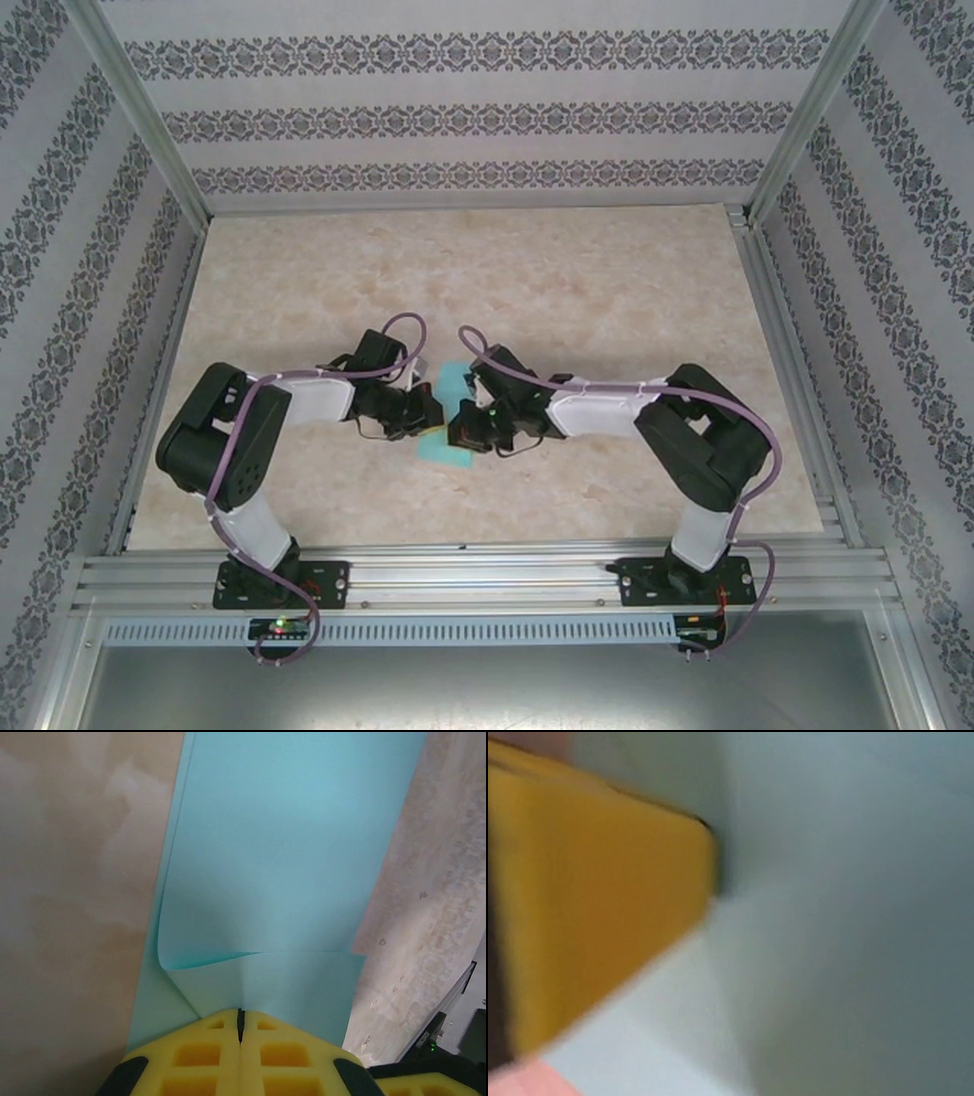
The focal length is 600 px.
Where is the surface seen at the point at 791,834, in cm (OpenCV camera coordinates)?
(0.8, -1.1, 8.8)

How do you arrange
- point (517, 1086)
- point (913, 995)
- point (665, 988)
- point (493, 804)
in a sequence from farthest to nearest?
point (517, 1086) → point (665, 988) → point (913, 995) → point (493, 804)

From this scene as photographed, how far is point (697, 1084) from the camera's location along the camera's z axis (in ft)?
0.37

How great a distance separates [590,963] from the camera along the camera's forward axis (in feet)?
0.24

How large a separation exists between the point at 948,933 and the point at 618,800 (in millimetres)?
44

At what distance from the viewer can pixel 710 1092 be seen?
4.34 inches

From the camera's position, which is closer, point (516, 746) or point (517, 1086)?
point (516, 746)

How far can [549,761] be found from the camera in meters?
0.11

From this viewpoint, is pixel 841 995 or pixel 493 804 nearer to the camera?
pixel 493 804

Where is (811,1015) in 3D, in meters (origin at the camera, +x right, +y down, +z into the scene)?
(0.012, 0.016, 0.094)

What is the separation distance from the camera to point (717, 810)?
94 millimetres

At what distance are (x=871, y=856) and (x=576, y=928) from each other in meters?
0.04

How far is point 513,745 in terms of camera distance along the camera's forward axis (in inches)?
4.59

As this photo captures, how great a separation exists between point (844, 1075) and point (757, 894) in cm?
3.0

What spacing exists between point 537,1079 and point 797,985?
8.4cm

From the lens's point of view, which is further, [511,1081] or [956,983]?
[511,1081]

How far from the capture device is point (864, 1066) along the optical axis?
9.0 centimetres

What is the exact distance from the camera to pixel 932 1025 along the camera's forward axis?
8.3 cm

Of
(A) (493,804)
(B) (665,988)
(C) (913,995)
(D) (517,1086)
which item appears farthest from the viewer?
(D) (517,1086)

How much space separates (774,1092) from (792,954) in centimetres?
2.6

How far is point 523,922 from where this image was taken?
0.07 m

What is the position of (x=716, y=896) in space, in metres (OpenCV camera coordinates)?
(-0.003, -0.003, 0.098)

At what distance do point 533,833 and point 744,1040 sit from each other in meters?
0.06
